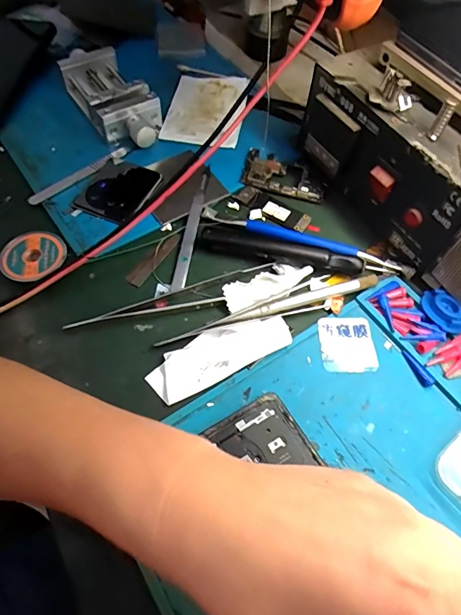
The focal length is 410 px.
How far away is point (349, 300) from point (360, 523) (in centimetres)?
17.6

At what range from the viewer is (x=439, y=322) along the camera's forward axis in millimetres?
285

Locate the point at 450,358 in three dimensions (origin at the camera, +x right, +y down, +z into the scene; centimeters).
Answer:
(14.7, 3.4, 27.5)

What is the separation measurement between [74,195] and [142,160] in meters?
0.07

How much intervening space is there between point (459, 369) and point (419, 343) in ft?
0.10

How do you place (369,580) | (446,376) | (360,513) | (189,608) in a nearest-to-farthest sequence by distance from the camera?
(369,580) < (360,513) < (189,608) < (446,376)

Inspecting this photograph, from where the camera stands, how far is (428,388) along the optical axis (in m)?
0.27

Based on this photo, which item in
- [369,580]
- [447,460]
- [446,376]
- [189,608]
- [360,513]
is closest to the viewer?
[369,580]

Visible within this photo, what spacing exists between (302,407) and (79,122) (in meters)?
0.31

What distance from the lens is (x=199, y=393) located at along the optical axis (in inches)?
10.25

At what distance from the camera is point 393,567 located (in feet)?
0.44

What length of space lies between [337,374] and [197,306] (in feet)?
0.34

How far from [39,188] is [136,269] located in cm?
11.4

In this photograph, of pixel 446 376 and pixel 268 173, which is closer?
pixel 446 376

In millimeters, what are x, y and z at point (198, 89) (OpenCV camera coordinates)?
(-32, -220, 416)

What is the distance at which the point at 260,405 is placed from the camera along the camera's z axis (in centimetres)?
25.0

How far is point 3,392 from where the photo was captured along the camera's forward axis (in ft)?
0.65

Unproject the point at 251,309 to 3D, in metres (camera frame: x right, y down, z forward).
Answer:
(0.015, 0.002, 0.286)

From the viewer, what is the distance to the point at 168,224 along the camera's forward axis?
32.6 centimetres

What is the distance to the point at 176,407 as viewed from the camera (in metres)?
0.26

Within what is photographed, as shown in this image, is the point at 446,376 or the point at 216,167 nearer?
the point at 446,376

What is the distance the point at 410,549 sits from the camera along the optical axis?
14.0 cm

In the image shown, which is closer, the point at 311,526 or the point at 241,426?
the point at 311,526
